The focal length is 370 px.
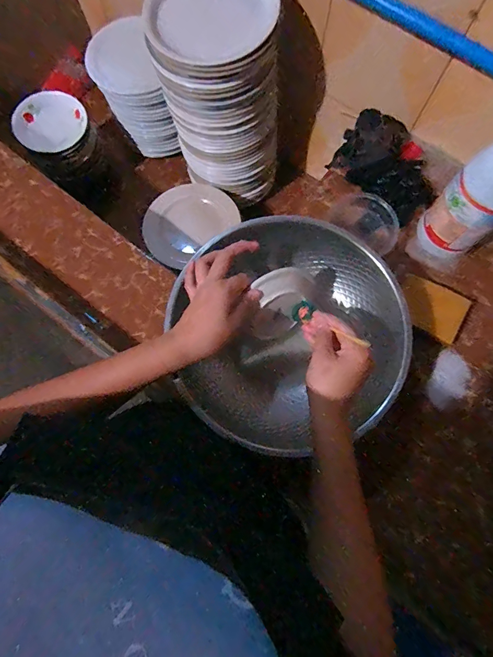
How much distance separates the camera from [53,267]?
601 mm

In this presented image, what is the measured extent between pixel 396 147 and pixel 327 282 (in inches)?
10.19

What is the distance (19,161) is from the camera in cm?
65.6

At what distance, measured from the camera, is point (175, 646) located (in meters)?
0.187

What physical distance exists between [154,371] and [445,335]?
0.418 metres

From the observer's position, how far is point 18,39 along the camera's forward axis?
38.54 inches

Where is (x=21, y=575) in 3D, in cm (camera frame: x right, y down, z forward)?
(-11.0, 12.0, 18.1)

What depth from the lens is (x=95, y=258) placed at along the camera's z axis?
611 mm

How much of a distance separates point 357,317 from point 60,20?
115.0cm

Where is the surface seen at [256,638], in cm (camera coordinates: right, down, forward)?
(0.6, 17.0, 20.3)

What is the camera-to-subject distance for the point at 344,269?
21.69 inches

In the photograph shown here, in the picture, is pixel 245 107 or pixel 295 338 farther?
pixel 245 107

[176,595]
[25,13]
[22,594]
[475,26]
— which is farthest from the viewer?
[25,13]

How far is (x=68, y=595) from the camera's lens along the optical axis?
0.603 ft

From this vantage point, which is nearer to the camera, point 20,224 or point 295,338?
point 295,338

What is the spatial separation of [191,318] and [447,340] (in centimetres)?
37.7

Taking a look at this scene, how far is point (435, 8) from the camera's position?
0.496 meters

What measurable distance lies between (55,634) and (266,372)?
0.420 m

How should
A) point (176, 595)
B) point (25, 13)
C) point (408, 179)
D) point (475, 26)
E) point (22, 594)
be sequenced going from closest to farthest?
1. point (22, 594)
2. point (176, 595)
3. point (475, 26)
4. point (408, 179)
5. point (25, 13)

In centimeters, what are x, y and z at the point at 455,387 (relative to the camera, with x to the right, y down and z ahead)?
(31.3, 8.9, 55.8)

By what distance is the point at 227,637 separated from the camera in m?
0.198

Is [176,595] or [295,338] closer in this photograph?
[176,595]

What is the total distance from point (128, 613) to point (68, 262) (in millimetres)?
538
